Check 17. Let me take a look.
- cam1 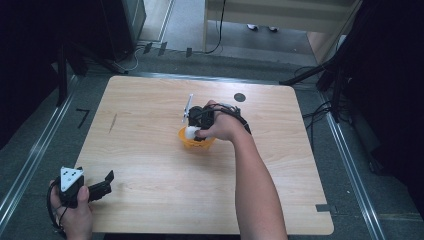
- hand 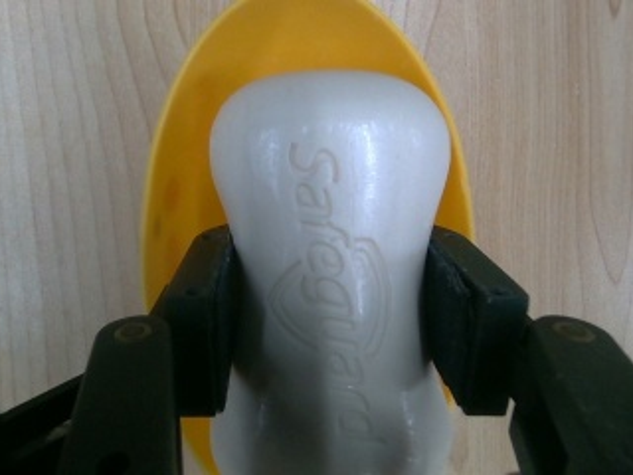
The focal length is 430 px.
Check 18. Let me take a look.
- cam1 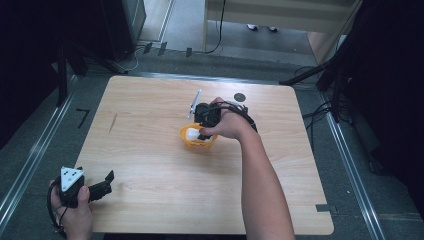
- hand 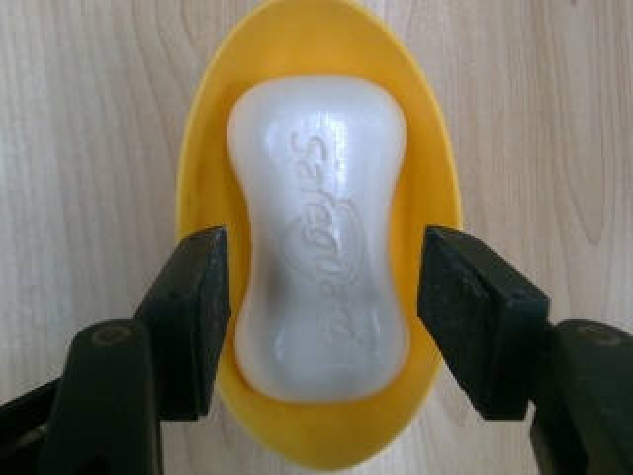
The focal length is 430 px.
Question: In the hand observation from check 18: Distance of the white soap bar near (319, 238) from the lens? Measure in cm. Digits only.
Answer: 10.7

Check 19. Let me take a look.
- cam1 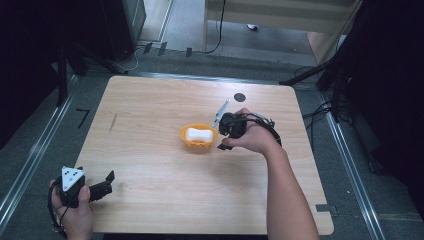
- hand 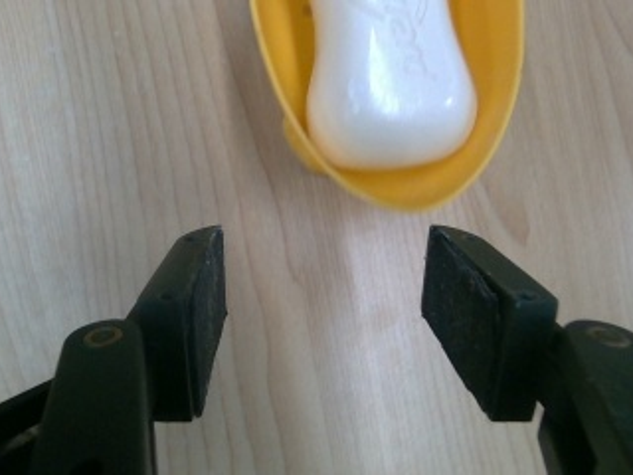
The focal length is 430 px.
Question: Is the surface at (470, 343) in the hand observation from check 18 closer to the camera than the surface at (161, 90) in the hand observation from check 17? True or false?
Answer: True.

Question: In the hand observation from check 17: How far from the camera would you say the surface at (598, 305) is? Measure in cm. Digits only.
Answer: 16.9

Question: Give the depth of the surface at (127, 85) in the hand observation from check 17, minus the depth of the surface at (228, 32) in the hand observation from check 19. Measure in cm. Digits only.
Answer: -2.8

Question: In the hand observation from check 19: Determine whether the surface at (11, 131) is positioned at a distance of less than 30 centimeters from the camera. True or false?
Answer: True.

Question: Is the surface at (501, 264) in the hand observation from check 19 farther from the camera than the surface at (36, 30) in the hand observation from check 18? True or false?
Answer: False.

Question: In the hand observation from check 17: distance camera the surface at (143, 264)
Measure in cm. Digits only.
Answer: 14.3

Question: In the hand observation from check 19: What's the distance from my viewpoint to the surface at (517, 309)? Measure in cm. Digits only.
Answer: 7.0

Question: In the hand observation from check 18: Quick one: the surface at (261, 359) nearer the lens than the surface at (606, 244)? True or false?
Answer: True.

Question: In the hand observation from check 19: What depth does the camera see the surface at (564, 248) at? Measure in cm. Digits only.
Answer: 18.0

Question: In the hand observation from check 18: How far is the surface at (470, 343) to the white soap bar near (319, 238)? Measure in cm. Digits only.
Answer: 4.3

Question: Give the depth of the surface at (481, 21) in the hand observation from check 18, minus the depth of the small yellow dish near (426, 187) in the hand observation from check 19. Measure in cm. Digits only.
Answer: 4.6

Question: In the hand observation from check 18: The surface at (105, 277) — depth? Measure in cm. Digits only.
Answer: 16.1

